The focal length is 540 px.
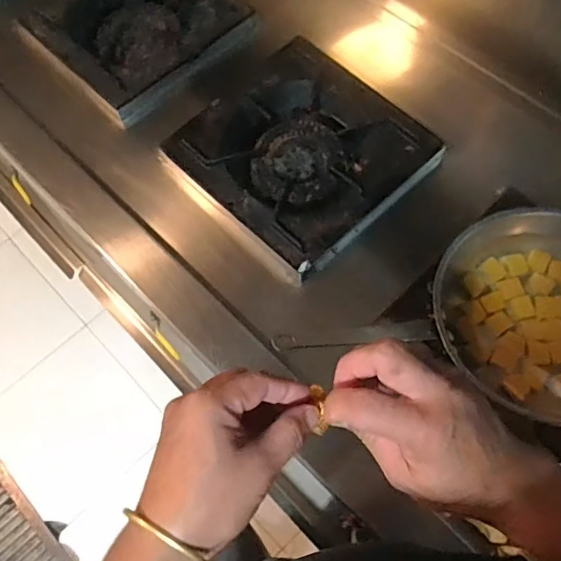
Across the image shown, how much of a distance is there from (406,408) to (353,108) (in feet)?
1.983

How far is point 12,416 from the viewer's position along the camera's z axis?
4.589 feet

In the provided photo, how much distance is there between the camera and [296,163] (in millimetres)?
832

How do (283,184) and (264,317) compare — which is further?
(283,184)

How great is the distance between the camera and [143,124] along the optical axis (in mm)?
845

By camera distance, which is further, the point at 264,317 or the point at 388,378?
the point at 264,317

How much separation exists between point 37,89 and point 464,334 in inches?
29.10

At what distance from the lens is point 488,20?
35.38 inches

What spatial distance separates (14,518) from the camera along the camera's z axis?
132.8 cm

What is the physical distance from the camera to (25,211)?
1.026m

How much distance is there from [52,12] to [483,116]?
0.750 m

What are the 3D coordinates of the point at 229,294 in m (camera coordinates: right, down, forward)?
(-0.070, 0.019, 0.731)

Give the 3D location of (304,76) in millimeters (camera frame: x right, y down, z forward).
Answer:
(37, -312, 838)

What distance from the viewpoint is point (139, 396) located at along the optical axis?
4.603 ft

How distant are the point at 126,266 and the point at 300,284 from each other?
23.3 cm

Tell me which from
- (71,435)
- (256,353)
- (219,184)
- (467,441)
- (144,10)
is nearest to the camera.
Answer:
(467,441)

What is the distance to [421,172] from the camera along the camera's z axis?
78.0 centimetres

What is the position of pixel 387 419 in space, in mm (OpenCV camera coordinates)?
(64, 83, 317)

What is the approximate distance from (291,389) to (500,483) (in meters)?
0.143

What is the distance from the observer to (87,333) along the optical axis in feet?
4.831

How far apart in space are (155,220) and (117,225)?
0.185 ft

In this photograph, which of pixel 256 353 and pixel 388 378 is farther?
pixel 256 353

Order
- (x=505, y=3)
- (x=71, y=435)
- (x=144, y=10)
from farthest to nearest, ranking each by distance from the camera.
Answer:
1. (x=71, y=435)
2. (x=144, y=10)
3. (x=505, y=3)
